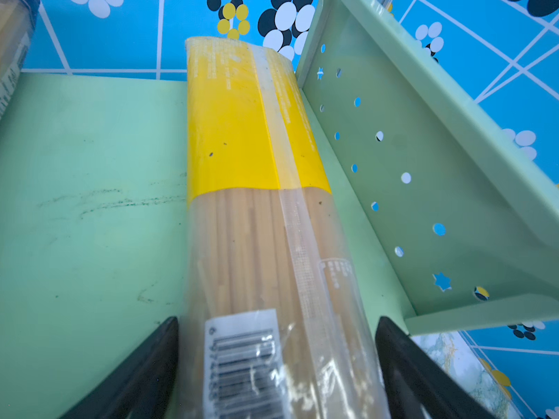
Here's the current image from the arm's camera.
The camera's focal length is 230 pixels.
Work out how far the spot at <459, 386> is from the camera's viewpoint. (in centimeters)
Estimated at 6.7 cm.

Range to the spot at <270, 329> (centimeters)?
Roughly 8.1 cm.

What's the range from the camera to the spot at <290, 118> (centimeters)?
About 13.6 cm from the camera.

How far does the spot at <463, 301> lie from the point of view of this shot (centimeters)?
11.2 cm or so.

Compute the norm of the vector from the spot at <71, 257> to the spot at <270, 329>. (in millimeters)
Looks like 90 mm.

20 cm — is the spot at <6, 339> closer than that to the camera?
yes

